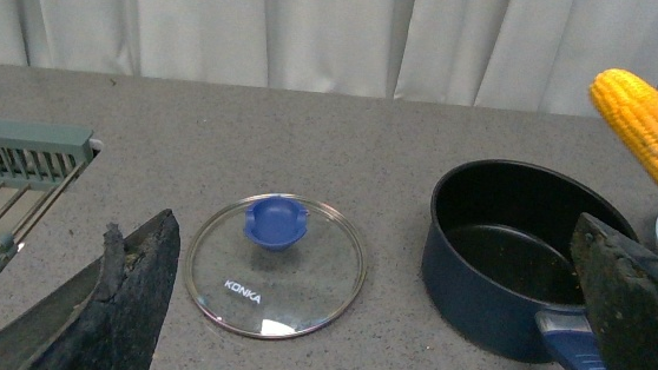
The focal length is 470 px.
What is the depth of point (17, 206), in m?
0.584
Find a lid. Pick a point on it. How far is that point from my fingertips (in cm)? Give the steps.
Where the fingertips would meet: at (376, 227), depth ≈ 10.2 cm
Lid: at (275, 266), depth ≈ 44.4 cm
Ahead = object depth - fingertip depth = 44.4 - 10.2 = 34.2 cm
Right of the fingertips ≈ -6.0 cm
Down from the fingertips ≈ 10.0 cm
Total distance = √(ahead² + right² + down²) = √(34.2² + (-6.0)² + 10.0²) = 36.1 cm
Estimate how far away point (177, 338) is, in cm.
37.9
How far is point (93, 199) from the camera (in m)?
0.514
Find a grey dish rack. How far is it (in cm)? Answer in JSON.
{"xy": [13, 166], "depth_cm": 63.1}
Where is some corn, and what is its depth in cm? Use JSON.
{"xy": [655, 127], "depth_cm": 28.6}
